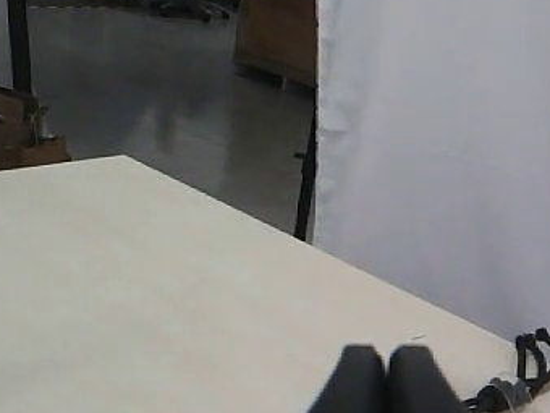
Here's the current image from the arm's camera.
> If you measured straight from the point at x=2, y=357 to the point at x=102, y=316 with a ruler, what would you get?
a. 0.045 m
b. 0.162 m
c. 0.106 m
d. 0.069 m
c.
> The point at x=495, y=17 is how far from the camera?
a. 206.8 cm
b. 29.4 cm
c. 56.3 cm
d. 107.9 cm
d.
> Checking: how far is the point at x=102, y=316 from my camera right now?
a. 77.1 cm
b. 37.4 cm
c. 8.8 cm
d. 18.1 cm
a.
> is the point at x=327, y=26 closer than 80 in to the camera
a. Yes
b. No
a.
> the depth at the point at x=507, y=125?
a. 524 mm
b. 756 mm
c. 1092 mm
c.
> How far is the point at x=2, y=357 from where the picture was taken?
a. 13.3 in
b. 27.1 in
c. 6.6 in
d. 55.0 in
b.
